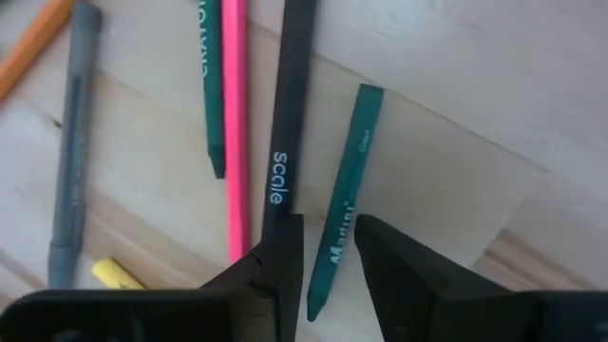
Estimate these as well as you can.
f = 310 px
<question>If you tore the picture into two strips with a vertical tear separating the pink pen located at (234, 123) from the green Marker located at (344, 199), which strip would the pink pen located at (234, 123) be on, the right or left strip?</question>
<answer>left</answer>
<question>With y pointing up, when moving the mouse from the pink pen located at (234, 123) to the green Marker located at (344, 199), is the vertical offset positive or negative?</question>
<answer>negative</answer>
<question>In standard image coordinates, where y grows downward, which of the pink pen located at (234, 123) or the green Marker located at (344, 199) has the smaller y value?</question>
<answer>the pink pen</answer>
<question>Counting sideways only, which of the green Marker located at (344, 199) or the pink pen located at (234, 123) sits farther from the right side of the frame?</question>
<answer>the pink pen</answer>
